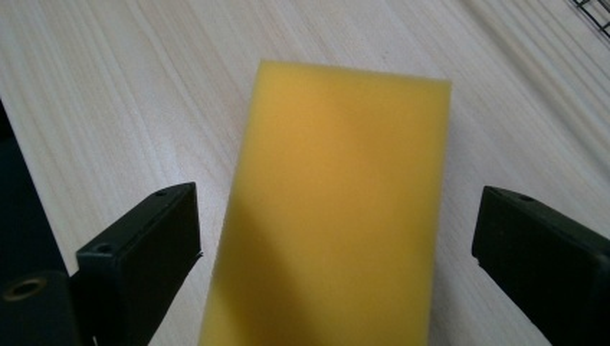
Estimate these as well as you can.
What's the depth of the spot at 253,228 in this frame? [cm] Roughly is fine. 11 cm.
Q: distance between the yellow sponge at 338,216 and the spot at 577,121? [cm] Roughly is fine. 11 cm.
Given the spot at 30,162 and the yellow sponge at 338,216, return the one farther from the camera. The spot at 30,162.
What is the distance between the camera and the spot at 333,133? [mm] 111 mm.
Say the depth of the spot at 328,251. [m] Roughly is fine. 0.10 m.
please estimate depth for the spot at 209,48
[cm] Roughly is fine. 15 cm.
